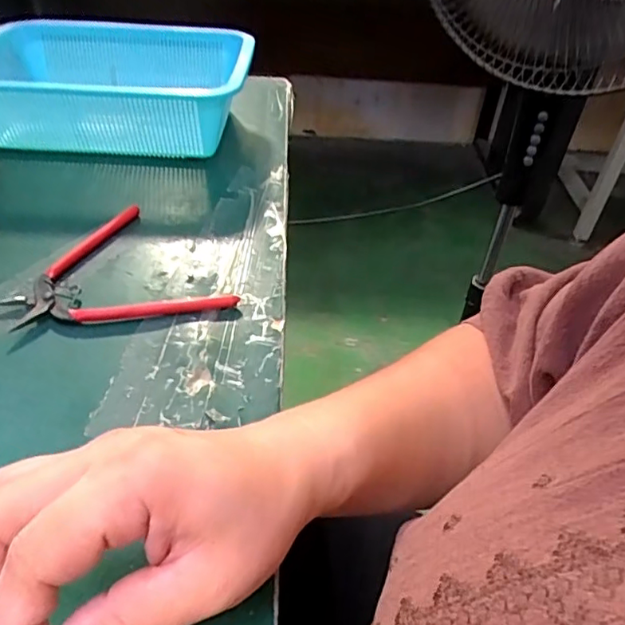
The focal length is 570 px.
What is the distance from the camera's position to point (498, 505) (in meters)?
0.182

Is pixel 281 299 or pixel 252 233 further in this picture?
pixel 252 233

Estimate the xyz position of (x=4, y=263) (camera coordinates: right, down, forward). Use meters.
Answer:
(-0.217, -0.034, 0.393)

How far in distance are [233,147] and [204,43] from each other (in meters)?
0.115

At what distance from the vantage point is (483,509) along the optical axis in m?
0.185

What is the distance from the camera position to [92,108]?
480 mm

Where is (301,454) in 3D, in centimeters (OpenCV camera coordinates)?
(-0.4, 5.4, 21.4)

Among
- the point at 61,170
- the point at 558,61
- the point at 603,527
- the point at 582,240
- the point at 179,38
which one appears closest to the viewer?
the point at 603,527

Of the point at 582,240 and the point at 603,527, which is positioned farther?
the point at 582,240

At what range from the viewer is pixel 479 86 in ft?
7.046

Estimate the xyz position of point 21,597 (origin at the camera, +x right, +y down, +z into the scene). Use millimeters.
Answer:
(-83, 81, 158)

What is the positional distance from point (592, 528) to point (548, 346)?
121mm

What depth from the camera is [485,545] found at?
17.2cm

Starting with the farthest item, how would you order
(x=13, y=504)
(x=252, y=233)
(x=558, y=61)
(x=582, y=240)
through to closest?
1. (x=582, y=240)
2. (x=558, y=61)
3. (x=252, y=233)
4. (x=13, y=504)

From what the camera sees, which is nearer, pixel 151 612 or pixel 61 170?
pixel 151 612

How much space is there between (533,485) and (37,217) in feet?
1.370

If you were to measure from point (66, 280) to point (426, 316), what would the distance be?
4.358 ft

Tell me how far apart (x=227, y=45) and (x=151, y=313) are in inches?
13.30

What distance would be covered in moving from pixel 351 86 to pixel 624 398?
2.237m

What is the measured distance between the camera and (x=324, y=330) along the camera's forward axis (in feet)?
4.740

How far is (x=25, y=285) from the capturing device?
1.232 ft

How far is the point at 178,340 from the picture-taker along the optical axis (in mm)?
345

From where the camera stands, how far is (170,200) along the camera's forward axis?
475mm
